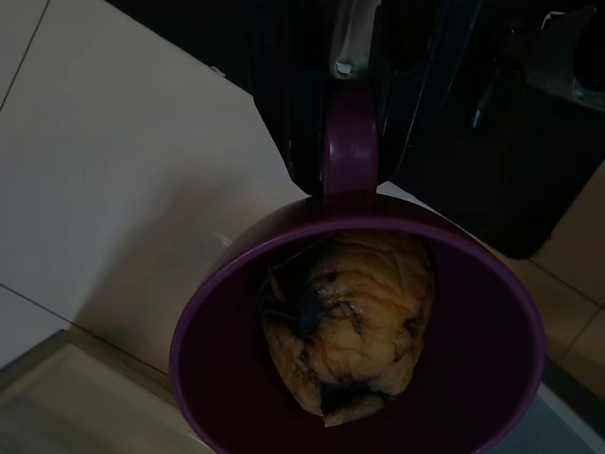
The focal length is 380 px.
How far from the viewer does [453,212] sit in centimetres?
72.8

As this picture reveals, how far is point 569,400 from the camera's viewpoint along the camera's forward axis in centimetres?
35.0

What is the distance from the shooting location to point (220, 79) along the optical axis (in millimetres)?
657

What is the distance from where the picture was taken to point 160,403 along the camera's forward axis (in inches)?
26.81

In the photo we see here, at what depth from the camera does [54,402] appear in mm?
537

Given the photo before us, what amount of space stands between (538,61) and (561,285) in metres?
0.478

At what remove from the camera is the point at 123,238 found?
0.715 meters

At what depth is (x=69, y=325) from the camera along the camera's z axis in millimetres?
743

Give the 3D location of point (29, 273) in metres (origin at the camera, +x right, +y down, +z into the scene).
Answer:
(-0.535, 0.077, 0.727)

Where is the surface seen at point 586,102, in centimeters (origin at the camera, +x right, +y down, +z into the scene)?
(32.2, -15.0, 42.1)

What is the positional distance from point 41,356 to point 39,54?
0.513 metres

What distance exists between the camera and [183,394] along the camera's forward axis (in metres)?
0.107

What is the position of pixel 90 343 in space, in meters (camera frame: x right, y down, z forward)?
(-0.404, 0.208, 0.708)

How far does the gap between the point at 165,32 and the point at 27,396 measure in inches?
23.76

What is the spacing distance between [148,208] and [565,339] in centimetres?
89.0

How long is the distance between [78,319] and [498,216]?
856 mm

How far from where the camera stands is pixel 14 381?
1.727 ft

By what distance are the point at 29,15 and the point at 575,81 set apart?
82.6 cm
